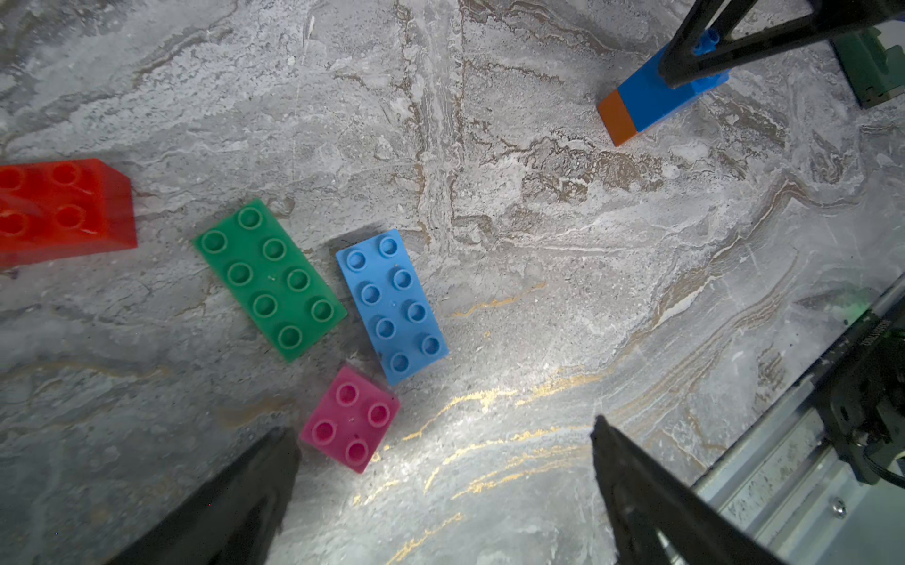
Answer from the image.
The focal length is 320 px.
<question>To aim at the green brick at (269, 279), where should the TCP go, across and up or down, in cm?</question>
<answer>7.6 cm to the left, 2.2 cm up</answer>
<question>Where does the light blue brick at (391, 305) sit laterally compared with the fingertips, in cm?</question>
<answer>2.6 cm to the left</answer>
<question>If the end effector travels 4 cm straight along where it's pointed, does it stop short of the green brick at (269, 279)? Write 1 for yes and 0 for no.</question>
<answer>1</answer>
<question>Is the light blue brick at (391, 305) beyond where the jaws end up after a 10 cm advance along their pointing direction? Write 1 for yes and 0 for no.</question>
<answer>0</answer>
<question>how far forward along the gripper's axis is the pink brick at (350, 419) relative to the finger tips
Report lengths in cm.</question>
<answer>3.4 cm</answer>
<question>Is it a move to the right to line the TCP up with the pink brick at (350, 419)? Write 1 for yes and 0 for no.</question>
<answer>0</answer>
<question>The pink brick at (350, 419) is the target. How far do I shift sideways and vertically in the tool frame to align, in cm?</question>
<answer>4.2 cm to the left, 3.1 cm down</answer>
